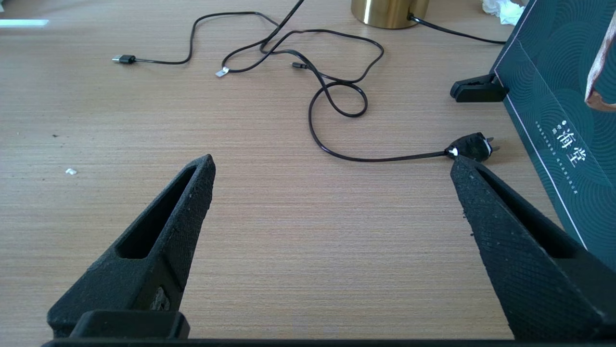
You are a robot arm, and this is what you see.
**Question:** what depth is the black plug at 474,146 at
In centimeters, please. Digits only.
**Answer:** 33.3

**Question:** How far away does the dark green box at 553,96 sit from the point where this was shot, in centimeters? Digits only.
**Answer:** 31.3

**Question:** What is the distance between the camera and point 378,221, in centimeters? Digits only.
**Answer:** 30.6

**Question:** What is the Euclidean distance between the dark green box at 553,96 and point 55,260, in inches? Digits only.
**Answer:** 20.0

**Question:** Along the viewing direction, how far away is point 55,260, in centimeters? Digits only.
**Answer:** 28.2

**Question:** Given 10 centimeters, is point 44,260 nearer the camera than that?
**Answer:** No

